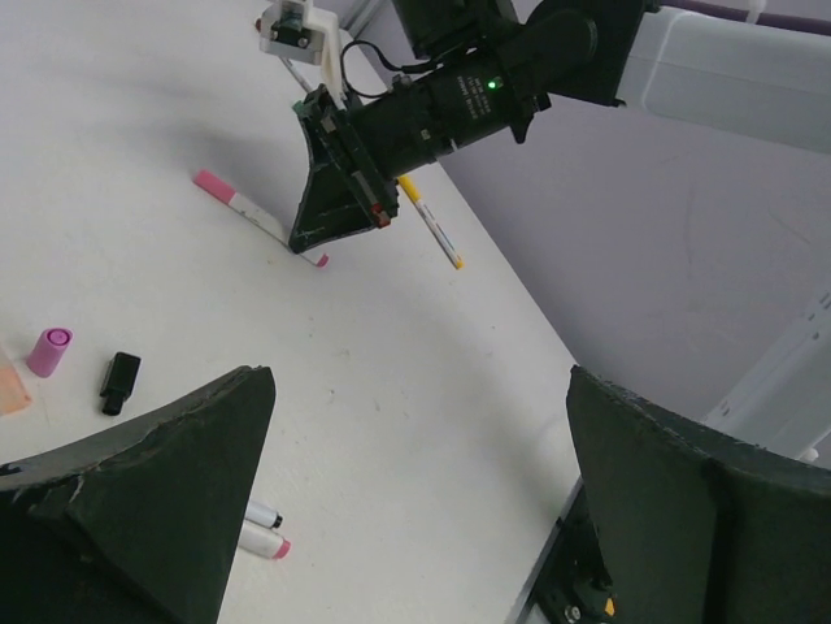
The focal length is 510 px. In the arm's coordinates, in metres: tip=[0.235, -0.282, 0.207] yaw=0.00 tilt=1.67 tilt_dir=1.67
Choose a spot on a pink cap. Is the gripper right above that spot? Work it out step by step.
Pink cap: pixel (49, 347)
Going straight down, the gripper lands at: (160, 564)
Error right in the picture ≈ -0.092 m
Error up in the picture ≈ 0.064 m
Picture right, in the arm's axes = (cos(yaw), sin(yaw)) = (cos(0.00), sin(0.00)) = (1.000, 0.000)
Picture up, in the arm's axes = (-sin(yaw), cos(yaw)) = (0.000, 1.000)
Move = error right × picture right + error up × picture up = -0.092 × (1.000, 0.000) + 0.064 × (0.000, 1.000) = (-0.092, 0.064) m
New position = tip + move = (0.235, -0.282) + (-0.092, 0.064) = (0.143, -0.218) m
Distance to move = √((-0.092)² + 0.064²) = 0.112 m
Lined up (within 0.02 m)? 0.112 ≥ 0.02, so no
